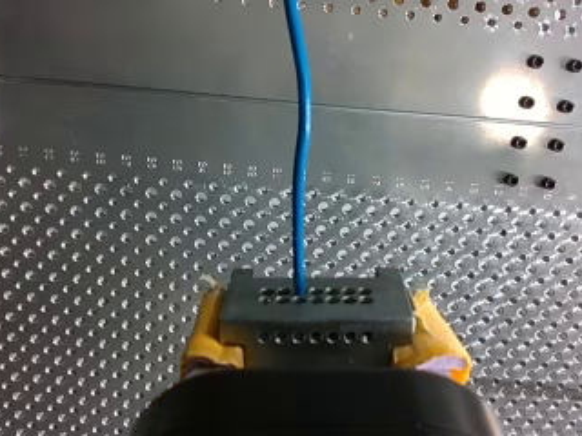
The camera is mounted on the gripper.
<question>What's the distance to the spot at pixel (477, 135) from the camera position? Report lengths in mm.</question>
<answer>428 mm</answer>
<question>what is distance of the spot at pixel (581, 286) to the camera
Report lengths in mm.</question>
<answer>462 mm</answer>
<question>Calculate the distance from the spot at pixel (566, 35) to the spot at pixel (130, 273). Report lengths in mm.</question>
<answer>391 mm</answer>
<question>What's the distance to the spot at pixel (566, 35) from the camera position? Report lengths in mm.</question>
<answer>405 mm</answer>
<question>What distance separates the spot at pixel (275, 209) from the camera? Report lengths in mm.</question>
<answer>448 mm</answer>
